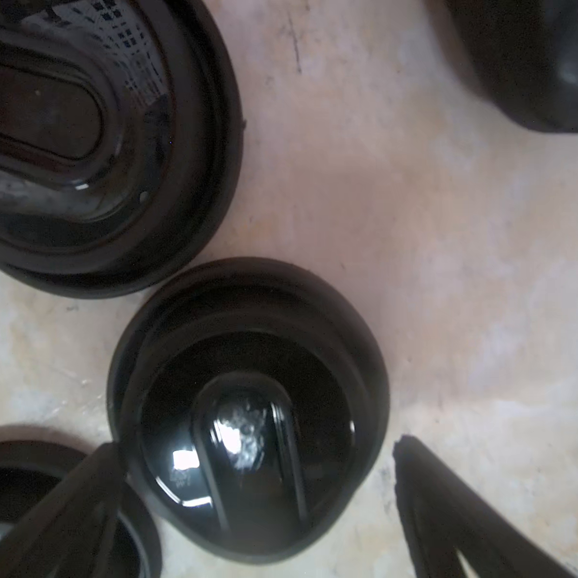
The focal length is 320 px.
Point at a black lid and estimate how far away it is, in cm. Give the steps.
Pixel: (250, 400)
Endpoints: (161, 513), (334, 290)
Size in pixels = √((334 − 161)² + (513 − 290)²) = 282 px
Actual size ≈ 8.4 cm
Depth = focal length × actual size / size in pixels = 320 × 8.4 / 282 = 9.5 cm
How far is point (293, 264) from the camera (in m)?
0.103
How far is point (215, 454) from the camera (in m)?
0.095
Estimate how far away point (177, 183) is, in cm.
8.0
